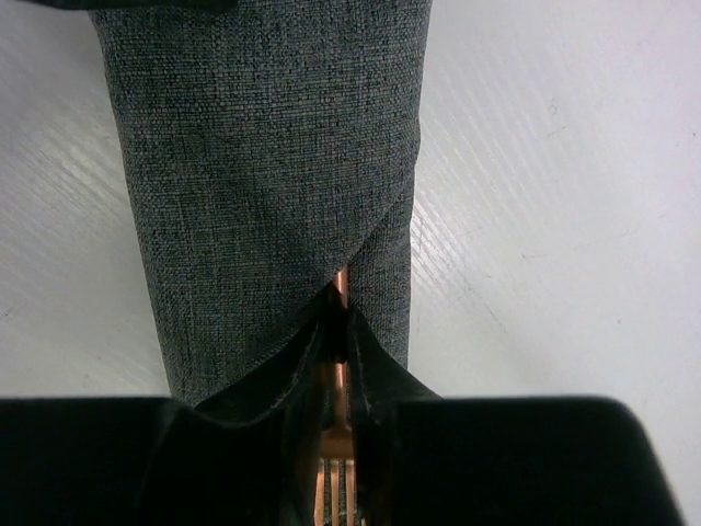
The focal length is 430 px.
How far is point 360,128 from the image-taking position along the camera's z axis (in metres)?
0.119

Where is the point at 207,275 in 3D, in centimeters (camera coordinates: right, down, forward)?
(-4.2, 0.3, 12.7)

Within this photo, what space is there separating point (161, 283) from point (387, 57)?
0.090m

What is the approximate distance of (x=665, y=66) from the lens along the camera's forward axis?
162 mm

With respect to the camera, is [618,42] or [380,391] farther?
[618,42]

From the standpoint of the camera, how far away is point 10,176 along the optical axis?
12.5 centimetres

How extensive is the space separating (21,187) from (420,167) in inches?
4.94

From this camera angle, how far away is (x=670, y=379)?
0.764ft

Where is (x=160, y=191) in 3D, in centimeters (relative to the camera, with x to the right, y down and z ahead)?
(-5.2, -2.0, 11.7)

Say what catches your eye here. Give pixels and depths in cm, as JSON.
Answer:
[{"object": "copper fork", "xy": [341, 385], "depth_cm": 14.5}]

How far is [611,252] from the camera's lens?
0.622 ft

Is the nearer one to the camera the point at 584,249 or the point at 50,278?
the point at 50,278

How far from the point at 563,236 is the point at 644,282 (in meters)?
0.057

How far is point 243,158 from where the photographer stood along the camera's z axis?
0.116m

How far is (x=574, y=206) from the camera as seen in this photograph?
17.6 cm

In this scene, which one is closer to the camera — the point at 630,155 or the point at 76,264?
the point at 76,264

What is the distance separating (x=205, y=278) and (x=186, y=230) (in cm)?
1.5

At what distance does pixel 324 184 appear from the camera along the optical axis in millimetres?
122
